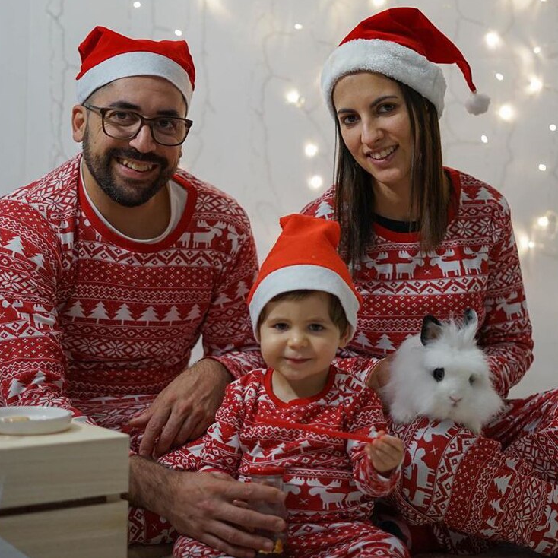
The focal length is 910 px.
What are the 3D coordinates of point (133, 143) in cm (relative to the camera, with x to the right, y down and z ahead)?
(-32, -30, 202)

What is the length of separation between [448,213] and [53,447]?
1192 mm

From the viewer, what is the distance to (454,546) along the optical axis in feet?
6.52

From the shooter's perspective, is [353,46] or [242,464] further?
[353,46]

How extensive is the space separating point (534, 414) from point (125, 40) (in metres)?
1.28

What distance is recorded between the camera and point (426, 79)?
211cm

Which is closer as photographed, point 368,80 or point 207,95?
point 368,80

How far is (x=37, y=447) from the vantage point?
1283 millimetres

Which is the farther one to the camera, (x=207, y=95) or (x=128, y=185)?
(x=207, y=95)

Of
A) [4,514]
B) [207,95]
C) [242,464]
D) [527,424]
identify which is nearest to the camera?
[4,514]

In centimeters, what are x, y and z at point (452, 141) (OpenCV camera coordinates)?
(62, -50, 327)

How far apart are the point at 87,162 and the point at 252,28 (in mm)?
1335

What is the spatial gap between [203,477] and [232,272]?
65 cm

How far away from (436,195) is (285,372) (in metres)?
0.65

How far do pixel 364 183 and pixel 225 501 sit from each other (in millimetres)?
898

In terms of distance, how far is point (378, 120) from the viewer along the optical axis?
2082 millimetres

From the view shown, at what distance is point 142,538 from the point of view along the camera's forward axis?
6.25 feet

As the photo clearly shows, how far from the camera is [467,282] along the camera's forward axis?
2094mm

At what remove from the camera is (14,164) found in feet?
10.7

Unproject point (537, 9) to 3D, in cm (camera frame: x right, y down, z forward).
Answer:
(92, -96, 325)

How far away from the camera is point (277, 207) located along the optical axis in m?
3.27

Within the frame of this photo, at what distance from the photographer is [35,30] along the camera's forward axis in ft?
10.7

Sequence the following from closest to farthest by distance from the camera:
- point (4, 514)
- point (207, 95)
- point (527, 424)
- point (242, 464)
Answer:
point (4, 514) < point (242, 464) < point (527, 424) < point (207, 95)
